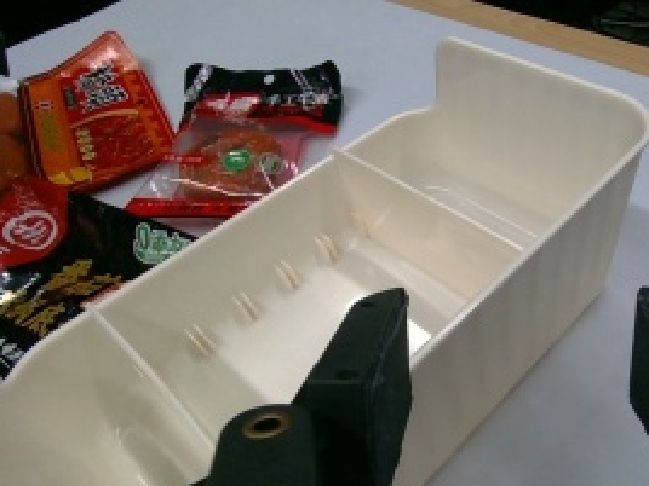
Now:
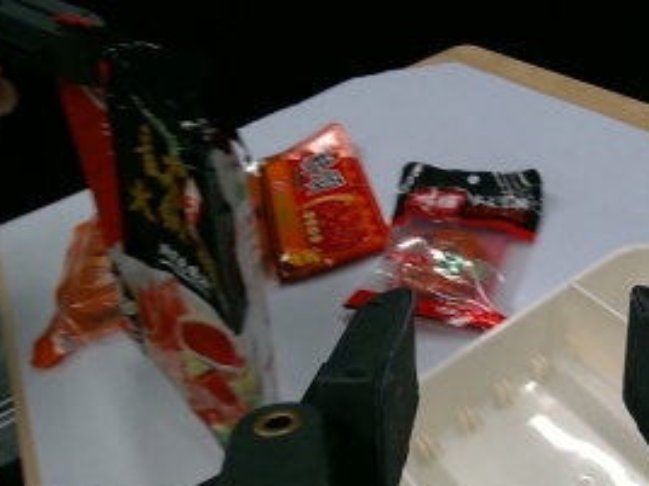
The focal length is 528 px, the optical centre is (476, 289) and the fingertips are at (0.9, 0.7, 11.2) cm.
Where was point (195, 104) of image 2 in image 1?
out of view
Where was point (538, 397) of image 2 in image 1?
[328, 279]
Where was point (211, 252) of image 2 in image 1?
out of view
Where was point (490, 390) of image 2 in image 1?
[271, 275]
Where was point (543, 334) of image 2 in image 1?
[322, 213]
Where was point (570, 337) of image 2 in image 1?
[356, 214]
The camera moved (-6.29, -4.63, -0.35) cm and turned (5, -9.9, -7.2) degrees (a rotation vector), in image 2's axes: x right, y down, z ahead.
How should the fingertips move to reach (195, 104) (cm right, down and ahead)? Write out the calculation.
Same point in image 1: out of view, so can't triangulate
Estimated depth ≈ 18.9 cm
Right of the camera = (x - centre x) · depth / focal length = (195 - 476) · 18.9 / 528 = -10.1 cm
Down from the camera = (y - centre y) · depth / focal length = (104 - 289) · 18.9 / 528 = -6.6 cm
Offset = (right, down, depth) - fingertips = (-10.1, -6.6, 18.9) - (0.9, 0.7, 11.2) = (-11.0, -7.3, 7.7) cm
Would the fingertips close on that exact spot? no
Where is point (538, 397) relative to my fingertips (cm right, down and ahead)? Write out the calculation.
Same point in image 1: (328, 279)
Lens distortion: small
With the camera's turn undone = (328, 279) rotated by (-5, 9.9, 7.2) degrees = (422, 312)
Parallax in x = 422 - 538 = -116 px
Pixels from centre = 422 - 476 = -54 px
Depth = (focal length · move right - pixels from centre · move ahead) / parallax = (528 · (-6.29) - (-54) · (-0.35)) / (-116) = (-3321.12 - 18.9) / (-116) = -3340.02 / (-116) = 28.8 cm
Right of the camera = (x - centre x) · depth / focal length = (538 - 476) · 28.8 / 528 = 3.4 cm
Down from the camera = (y - centre y) · depth / focal length = (397 - 289) · 28.8 / 528 = 5.9 cm
Offset = (right, down, depth) - fingertips = (3.4, 5.9, 28.8) - (0.9, 0.7, 11.2) = (2.5, 5.2, 17.6) cm
Would the fingertips close on that exact spot? no
